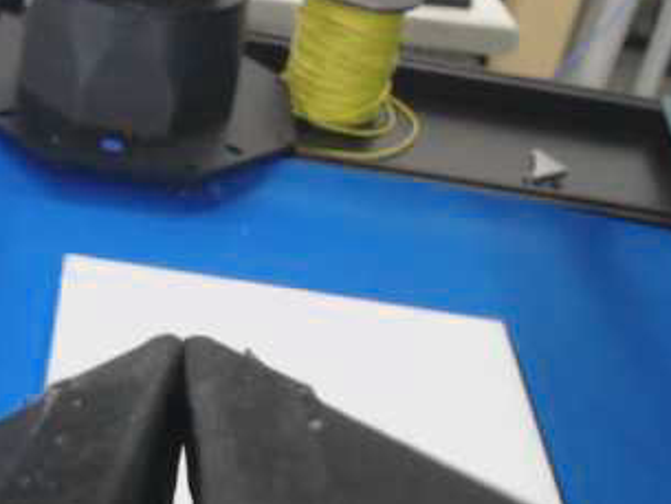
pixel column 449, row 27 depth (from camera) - 103.1 cm
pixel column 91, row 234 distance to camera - 55.0 cm
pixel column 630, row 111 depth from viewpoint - 76.4 cm
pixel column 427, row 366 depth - 52.3 cm
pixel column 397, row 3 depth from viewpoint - 65.0 cm
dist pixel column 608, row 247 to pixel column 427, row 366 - 14.5 cm
